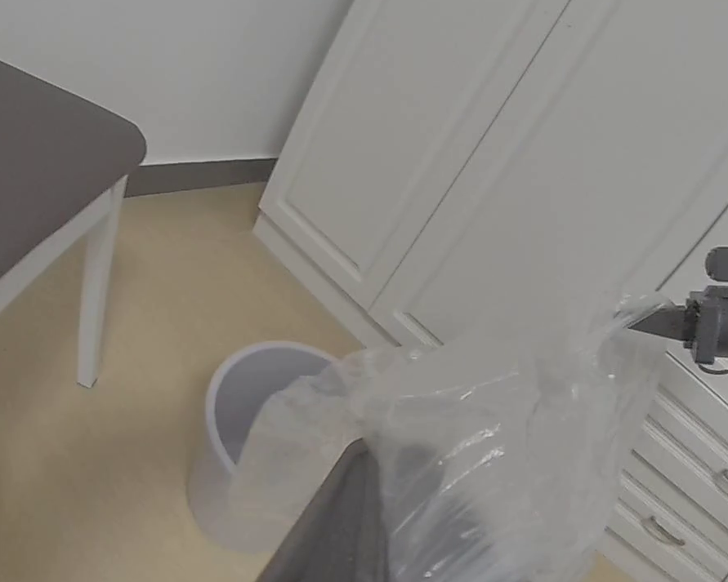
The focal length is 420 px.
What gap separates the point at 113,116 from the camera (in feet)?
1.257

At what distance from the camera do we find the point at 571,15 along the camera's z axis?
0.544 metres

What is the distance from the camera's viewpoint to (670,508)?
0.677 m

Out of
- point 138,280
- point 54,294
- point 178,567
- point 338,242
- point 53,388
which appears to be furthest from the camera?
point 338,242

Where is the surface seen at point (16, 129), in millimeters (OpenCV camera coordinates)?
(-311, -130, 294)

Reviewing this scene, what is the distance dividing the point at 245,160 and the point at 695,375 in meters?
1.206

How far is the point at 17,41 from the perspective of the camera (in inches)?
20.29

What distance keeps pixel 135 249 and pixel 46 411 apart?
0.418 meters

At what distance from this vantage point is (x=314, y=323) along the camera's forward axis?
985 mm

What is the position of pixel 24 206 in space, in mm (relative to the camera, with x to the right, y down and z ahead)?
(-247, -52, 253)

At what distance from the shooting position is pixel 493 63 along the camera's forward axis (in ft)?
2.104

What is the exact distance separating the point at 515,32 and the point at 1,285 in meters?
0.765

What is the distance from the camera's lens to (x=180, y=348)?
75.6 centimetres

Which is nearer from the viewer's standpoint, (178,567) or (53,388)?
(178,567)

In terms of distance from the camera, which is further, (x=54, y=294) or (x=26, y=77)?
(x=54, y=294)

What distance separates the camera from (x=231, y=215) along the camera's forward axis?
3.681 feet

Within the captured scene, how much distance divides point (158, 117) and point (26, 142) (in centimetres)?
66.9

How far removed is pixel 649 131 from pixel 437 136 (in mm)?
371

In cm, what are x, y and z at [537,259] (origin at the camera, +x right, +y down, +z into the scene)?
(30.5, -5.1, 71.0)

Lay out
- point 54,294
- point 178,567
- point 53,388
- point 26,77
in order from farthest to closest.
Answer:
point 54,294
point 53,388
point 178,567
point 26,77

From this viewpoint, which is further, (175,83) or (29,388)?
(175,83)

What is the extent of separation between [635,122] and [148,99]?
3.147 feet

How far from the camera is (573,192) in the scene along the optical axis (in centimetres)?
63.5
